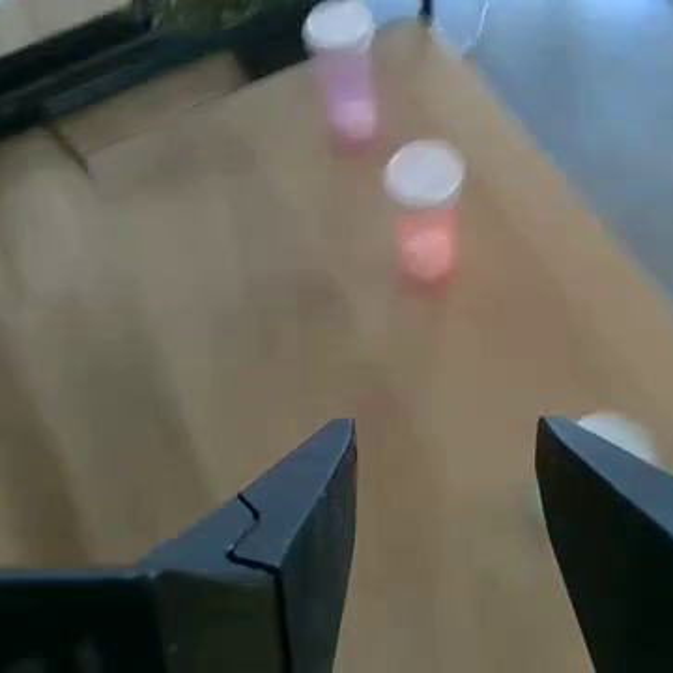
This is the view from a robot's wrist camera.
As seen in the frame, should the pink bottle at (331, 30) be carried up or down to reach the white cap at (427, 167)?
Down
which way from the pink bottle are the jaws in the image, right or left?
Right
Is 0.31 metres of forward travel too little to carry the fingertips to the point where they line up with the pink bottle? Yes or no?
No
